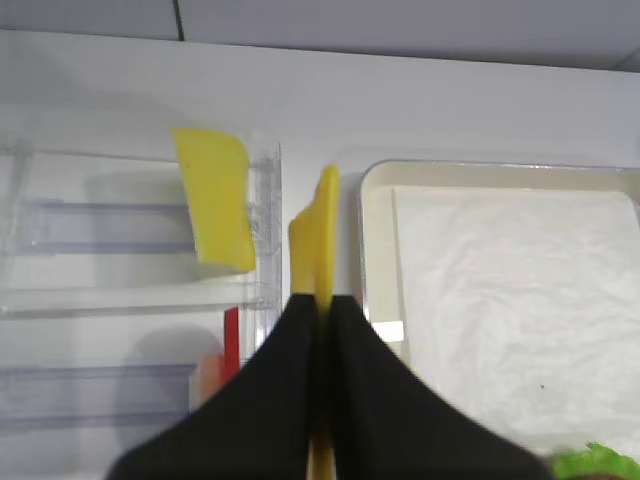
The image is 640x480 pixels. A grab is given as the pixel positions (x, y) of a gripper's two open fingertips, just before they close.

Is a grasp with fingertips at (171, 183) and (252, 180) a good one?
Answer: Yes

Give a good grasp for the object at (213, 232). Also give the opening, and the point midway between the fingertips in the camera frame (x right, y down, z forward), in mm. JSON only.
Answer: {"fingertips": [[171, 213], [262, 200]], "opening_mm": 54, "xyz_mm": [-62, -6, 294]}

